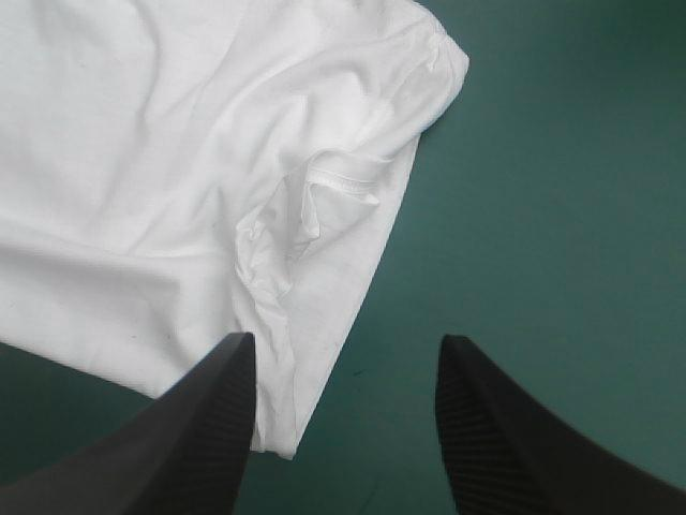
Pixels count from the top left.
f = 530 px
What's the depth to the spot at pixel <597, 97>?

34.8 centimetres.

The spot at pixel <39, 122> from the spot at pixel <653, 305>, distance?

39.3 centimetres.

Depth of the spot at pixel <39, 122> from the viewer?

32.4 centimetres.

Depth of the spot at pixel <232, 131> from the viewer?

32.7 centimetres.

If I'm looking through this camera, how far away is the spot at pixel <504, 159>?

34.0 centimetres.

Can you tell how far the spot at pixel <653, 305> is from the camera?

33.2 centimetres.

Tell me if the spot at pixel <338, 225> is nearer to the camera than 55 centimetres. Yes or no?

Yes.

